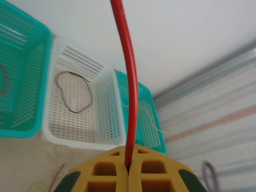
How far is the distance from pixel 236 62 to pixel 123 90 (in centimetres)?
61.3

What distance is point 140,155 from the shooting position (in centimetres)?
7.6

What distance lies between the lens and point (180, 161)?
2.783 feet

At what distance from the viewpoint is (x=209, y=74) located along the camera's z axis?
0.89 meters

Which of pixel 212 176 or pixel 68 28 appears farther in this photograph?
pixel 212 176

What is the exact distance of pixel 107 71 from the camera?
64.8 centimetres

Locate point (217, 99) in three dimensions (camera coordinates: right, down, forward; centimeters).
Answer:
(48.8, 2.6, 82.9)

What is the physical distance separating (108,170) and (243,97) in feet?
2.94

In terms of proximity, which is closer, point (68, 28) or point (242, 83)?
point (68, 28)

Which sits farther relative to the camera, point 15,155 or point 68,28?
point 68,28

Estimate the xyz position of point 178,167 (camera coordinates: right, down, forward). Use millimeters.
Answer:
(22, 30, 65)

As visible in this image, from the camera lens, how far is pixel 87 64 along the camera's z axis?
0.61 metres

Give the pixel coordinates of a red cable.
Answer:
(131, 88)

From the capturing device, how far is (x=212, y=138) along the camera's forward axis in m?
0.79

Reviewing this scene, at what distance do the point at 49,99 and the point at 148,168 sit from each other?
35.1cm

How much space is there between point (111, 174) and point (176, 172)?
0.03 m

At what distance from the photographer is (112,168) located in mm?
72

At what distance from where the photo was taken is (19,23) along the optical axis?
0.44m
